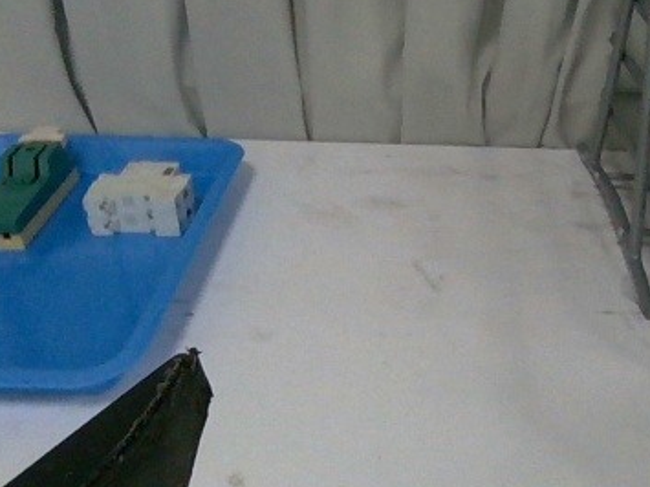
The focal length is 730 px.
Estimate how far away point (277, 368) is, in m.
0.470
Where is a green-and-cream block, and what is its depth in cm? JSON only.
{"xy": [17, 191], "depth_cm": 58.0}
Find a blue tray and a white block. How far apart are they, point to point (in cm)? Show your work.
Blue tray: pixel (26, 288), depth ≈ 52.9 cm
White block: pixel (138, 202), depth ≈ 56.6 cm
Gap across the image ≈ 9.2 cm
Depth gap = 56.6 - 52.9 = 3.7 cm
Straight-line distance = √(gap across the image² + depth gap²) = √(9.2² + 3.7²) = 9.9 cm
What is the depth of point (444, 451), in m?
0.417
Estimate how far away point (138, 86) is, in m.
0.697
